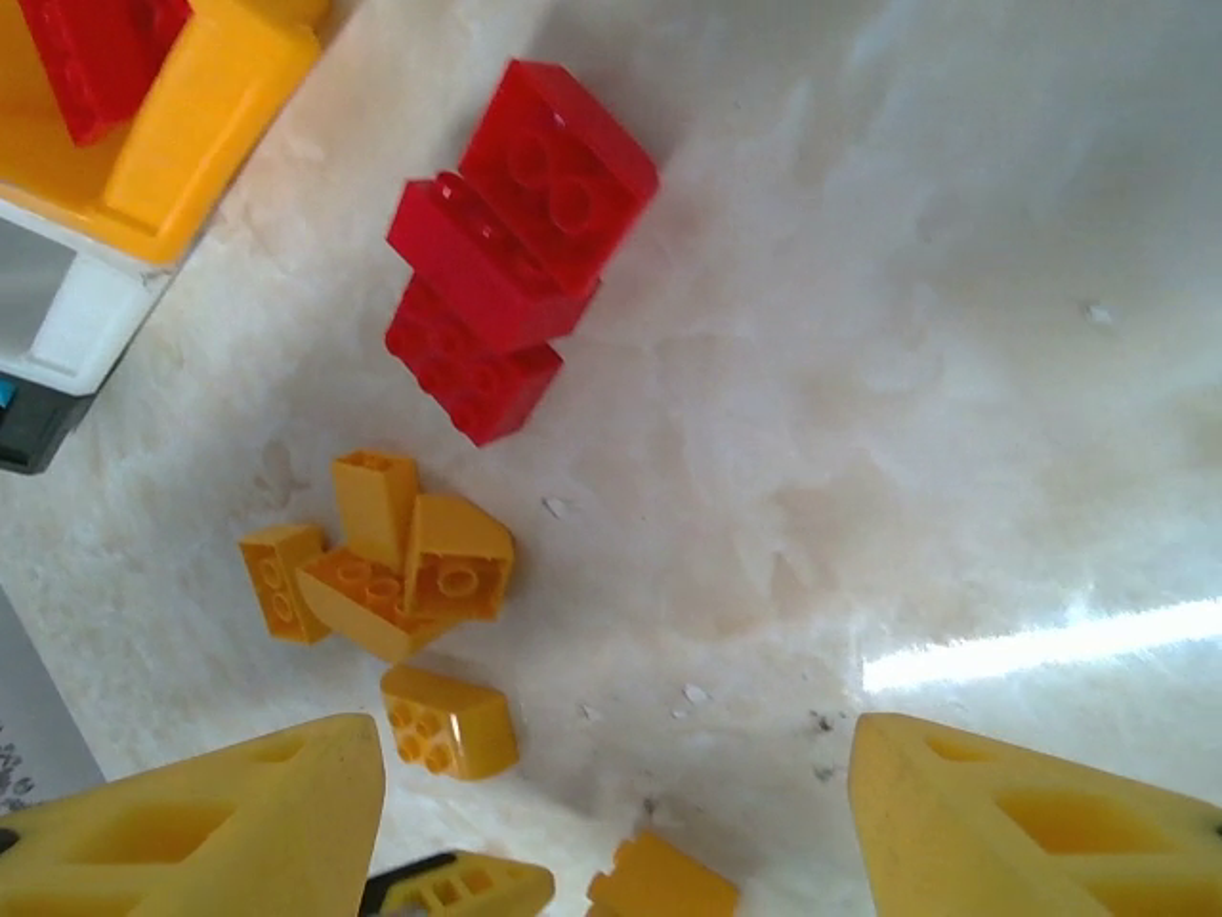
### Is the claim 'the red lego at <562, 172> is nearer the camera than the yellow lego at <451, 725>' false? Answer in JSON.
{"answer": "no"}

### Assuming identical actual sizes, which would cover fewer pixels: the red lego at <562, 172> or the yellow lego at <451, 725>? Answer in JSON.
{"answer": "the yellow lego"}

### Cropping slivers off the image's upper edge, which object is lost sooner, the red lego at <562, 172> or the yellow lego at <451, 725>? Answer in JSON.
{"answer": "the red lego"}

### If you crop this photo from the bottom edge upward, is the red lego at <562, 172> the last of the two to be cut away, compared with the yellow lego at <451, 725>? Answer in JSON.
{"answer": "yes"}

